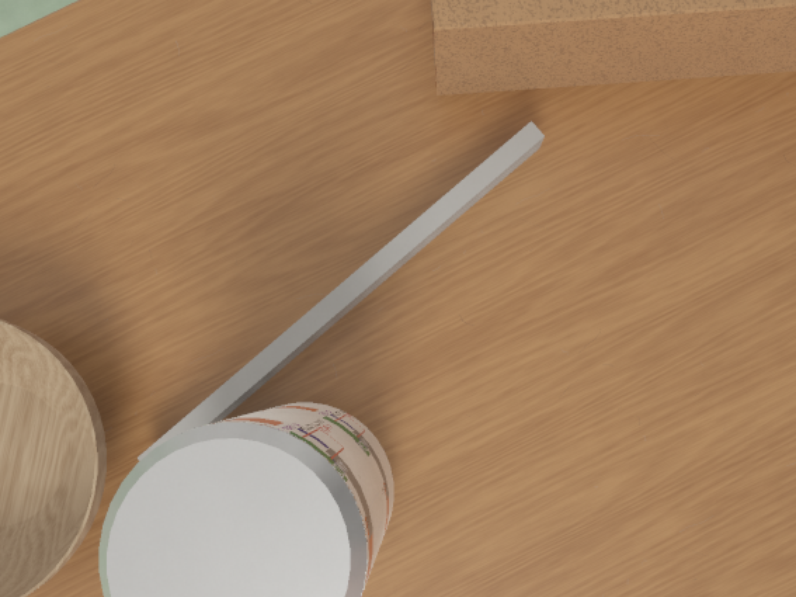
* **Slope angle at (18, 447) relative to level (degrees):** 0
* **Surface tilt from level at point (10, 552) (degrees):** 32
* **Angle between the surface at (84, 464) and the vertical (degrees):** 58
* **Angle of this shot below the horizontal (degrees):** 84
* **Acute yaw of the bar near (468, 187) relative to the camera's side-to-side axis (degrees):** 40
